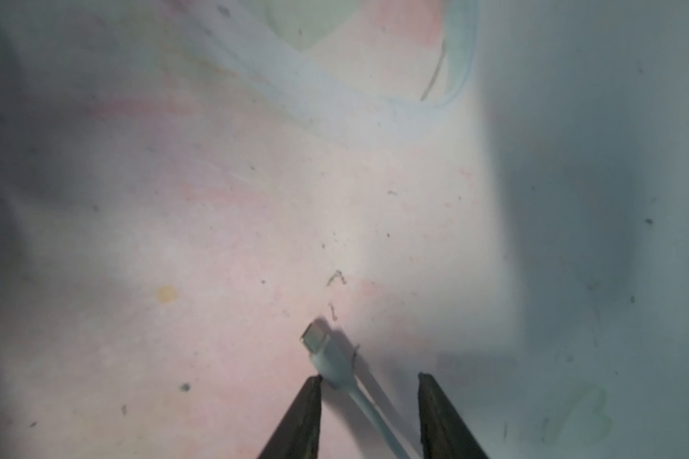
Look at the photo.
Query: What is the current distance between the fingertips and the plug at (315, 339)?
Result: Approx. 0.9 inches.
